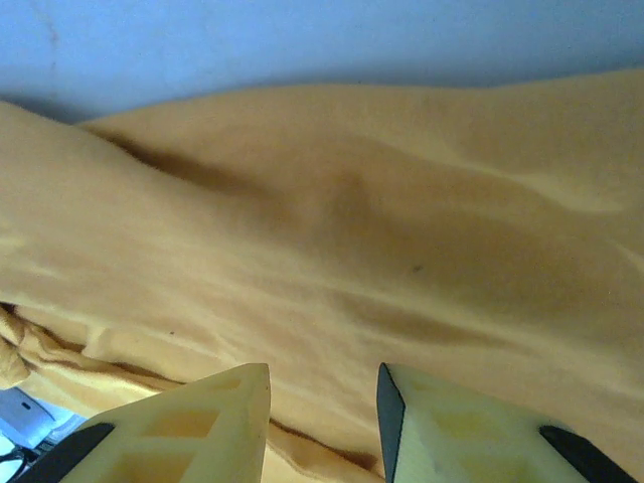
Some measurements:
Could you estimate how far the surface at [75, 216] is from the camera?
12.2 centimeters
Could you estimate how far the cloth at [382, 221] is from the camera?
9.0 centimeters
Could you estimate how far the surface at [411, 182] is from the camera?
8.6 centimeters
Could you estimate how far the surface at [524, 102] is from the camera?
6.8 centimeters
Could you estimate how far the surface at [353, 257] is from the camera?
9.2 centimeters
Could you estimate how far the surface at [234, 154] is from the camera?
9.7 centimeters
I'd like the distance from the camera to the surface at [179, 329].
15.4 centimeters
